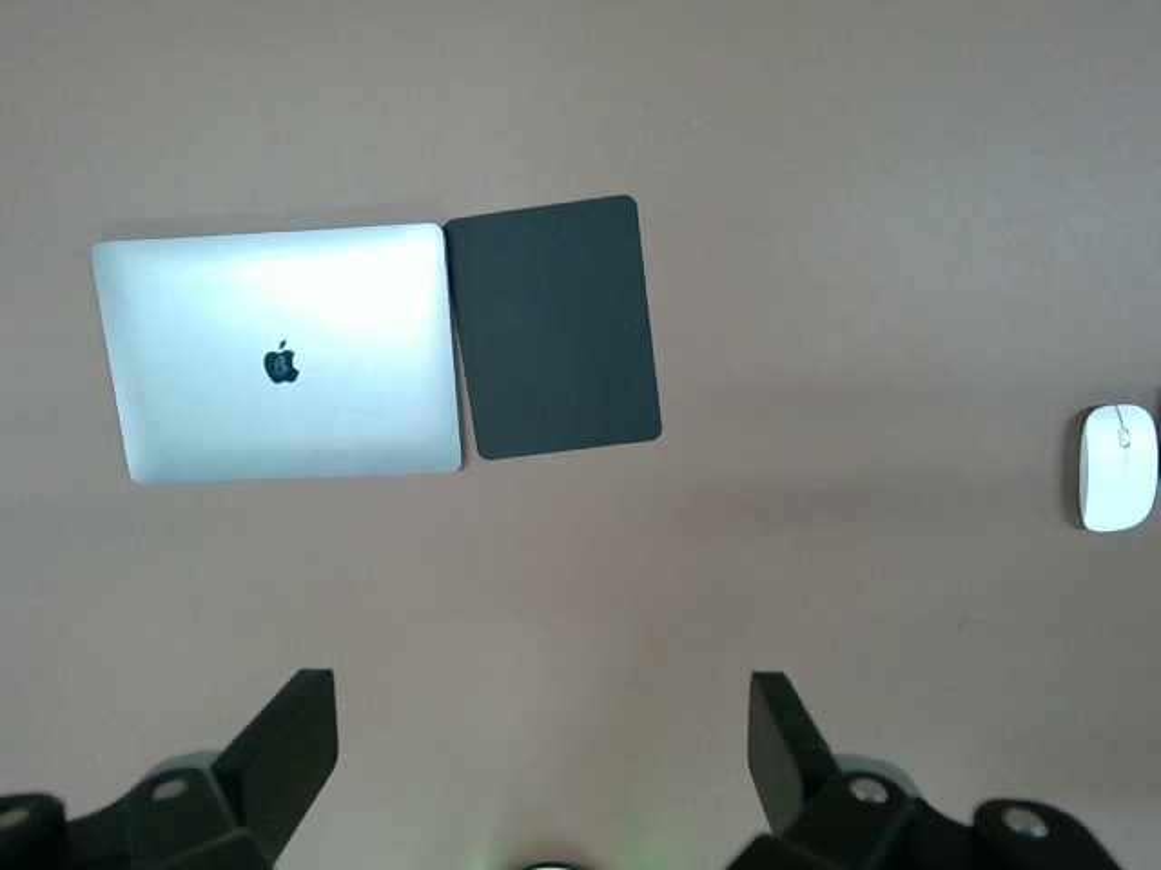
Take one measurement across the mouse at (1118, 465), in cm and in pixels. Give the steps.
Actual span ≈ 11.2 cm
Endpoints: (1118, 405), (1118, 531)
Span in the image = 531 - 405 = 126 px
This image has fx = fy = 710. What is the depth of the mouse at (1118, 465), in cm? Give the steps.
Distance from the camera = focal length · actual span / span in the image = 710 · 11.2 / 126 = 63.1 cm
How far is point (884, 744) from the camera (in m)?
0.666
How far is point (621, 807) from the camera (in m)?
0.685
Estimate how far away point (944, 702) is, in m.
0.657
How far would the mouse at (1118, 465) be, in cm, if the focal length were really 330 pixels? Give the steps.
Distance from the camera = focal length · actual span / span in the image = 330 · 11.2 / 126 = 29.3 cm
